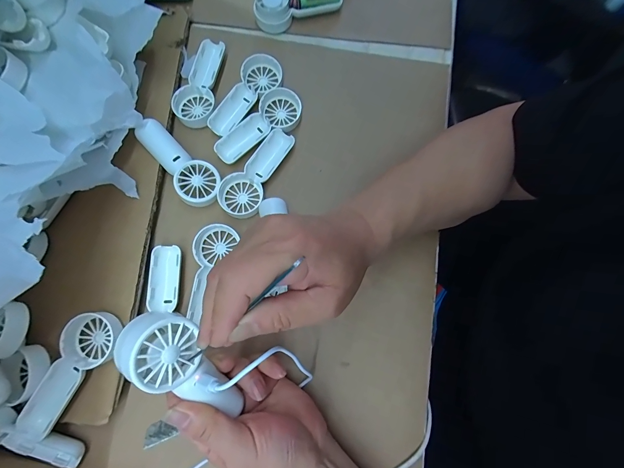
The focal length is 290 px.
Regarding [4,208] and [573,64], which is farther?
[573,64]

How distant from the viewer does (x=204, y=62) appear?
34.7cm

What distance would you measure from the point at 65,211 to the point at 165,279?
0.439 ft

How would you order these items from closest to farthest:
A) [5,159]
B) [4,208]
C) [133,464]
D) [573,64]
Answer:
[4,208] < [5,159] < [133,464] < [573,64]

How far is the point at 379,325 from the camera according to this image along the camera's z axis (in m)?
0.30

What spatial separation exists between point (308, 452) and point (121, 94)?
1.167 feet

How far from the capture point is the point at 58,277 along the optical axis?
30.3 centimetres

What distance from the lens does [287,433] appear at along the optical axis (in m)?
0.22

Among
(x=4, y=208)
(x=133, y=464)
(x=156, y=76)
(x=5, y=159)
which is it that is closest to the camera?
(x=4, y=208)

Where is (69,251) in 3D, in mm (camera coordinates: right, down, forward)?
(-258, 19, 308)

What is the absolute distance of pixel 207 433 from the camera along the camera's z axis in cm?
20.1

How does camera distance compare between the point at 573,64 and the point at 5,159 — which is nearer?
the point at 5,159

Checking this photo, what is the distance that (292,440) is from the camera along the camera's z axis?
217 mm

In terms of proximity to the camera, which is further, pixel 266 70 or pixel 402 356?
pixel 266 70

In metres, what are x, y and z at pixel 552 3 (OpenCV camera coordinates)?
(0.477, -0.456, 0.574)

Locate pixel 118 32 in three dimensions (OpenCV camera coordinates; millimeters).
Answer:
(-193, -201, 290)

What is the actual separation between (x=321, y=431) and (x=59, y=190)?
32.3 centimetres

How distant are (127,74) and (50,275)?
225mm

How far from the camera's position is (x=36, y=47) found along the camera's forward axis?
10.56 inches

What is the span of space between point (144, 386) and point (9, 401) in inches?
7.41

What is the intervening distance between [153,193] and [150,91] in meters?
0.13

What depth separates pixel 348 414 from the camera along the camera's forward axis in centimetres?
28.4

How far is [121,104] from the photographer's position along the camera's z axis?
28.4cm
